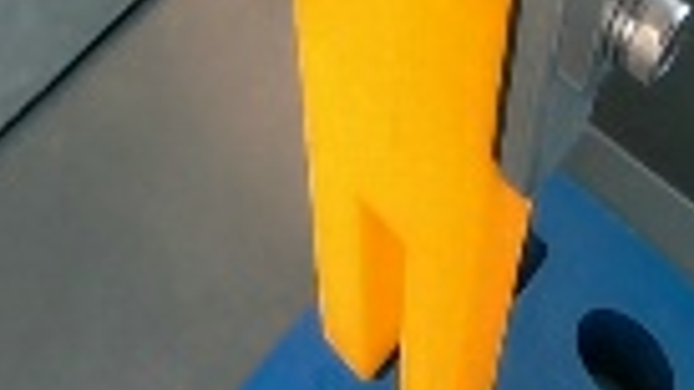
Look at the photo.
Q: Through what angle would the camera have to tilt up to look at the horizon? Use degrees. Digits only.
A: 54
